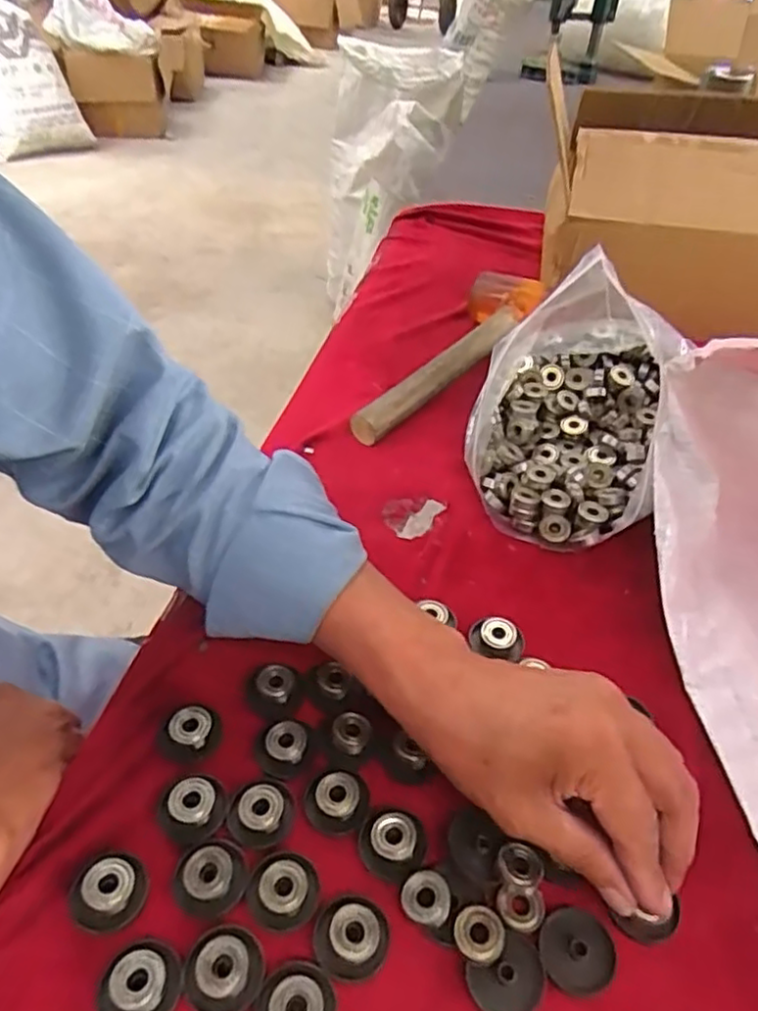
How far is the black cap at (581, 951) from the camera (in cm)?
29.4
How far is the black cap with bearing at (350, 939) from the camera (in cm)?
29.1
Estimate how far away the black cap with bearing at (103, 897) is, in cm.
30.1
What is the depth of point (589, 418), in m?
0.46
